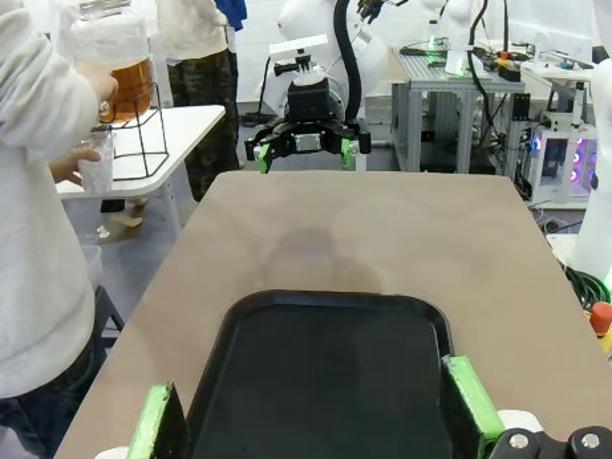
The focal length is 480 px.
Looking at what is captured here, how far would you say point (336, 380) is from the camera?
19.32 inches

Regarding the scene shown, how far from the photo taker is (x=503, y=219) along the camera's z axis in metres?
0.773

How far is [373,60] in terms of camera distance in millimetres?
643

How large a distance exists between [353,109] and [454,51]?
1888 mm

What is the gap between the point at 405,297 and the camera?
0.581 meters

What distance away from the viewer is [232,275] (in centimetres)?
66.1

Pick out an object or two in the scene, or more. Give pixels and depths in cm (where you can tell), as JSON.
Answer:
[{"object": "black wire stand", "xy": [145, 154]}, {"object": "white side table", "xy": [190, 126], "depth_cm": 124.1}]

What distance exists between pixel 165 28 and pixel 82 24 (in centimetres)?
141.5

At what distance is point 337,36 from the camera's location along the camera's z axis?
22.91 inches

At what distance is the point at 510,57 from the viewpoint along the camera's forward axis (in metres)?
2.453

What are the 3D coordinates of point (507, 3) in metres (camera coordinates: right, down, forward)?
(1.098, -1.249, 2.273)

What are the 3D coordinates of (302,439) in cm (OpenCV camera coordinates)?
(-0.4, 20.0, 42.6)

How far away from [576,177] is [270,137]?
2582 mm

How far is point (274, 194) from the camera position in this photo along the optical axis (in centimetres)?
87.3

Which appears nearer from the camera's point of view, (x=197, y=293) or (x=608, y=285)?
(x=197, y=293)

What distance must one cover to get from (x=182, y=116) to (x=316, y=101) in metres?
0.847

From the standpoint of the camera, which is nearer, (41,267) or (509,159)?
(41,267)

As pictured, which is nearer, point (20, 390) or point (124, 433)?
point (124, 433)
